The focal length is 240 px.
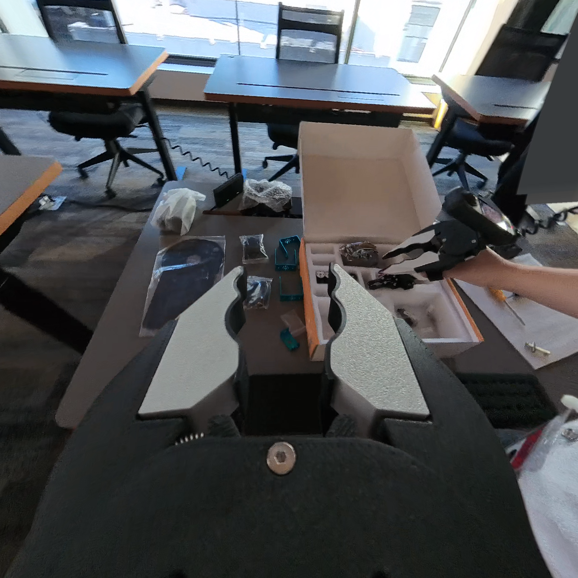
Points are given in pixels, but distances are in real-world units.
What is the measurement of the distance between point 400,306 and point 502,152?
6.994ft

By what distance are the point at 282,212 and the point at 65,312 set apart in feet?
2.95

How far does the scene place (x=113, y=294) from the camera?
1.862 feet

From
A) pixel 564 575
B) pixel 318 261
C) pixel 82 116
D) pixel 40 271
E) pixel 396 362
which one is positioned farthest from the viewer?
pixel 82 116

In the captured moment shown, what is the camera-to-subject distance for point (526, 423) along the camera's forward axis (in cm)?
45.6

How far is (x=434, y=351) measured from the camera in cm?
50.5

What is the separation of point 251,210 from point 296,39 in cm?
170.0

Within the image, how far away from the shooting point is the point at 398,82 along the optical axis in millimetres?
1501

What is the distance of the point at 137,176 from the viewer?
2057 mm

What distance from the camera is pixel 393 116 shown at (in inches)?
53.51

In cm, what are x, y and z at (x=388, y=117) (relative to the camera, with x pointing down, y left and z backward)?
(-96.6, -56.0, -136.5)

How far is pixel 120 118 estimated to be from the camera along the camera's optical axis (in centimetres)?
155.4

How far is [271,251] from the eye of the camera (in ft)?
2.25

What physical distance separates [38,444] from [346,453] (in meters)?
1.47

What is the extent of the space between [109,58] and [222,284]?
6.750 feet

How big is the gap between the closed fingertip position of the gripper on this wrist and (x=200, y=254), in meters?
0.56

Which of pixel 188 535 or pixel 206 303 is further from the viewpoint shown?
pixel 206 303

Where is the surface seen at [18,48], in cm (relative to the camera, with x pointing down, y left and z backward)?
(-134.4, 151.4, -135.6)

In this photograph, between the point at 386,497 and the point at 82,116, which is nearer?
the point at 386,497

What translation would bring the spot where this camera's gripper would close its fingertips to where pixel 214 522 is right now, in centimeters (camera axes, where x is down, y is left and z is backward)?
(5.5, 1.2, 11.1)

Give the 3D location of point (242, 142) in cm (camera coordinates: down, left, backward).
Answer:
(-150.7, 47.5, -249.5)

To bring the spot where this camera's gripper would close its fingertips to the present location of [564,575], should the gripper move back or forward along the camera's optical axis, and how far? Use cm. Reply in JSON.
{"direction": "forward", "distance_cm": 10.4}

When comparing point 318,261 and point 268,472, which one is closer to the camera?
point 268,472

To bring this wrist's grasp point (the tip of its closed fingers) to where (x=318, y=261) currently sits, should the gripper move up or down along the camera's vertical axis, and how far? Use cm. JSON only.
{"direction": "up", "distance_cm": 5.4}

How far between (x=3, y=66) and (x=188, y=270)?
1650mm

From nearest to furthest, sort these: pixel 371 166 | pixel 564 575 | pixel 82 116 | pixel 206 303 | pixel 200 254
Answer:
pixel 206 303
pixel 564 575
pixel 200 254
pixel 371 166
pixel 82 116

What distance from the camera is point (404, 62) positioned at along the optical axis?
2.92 m
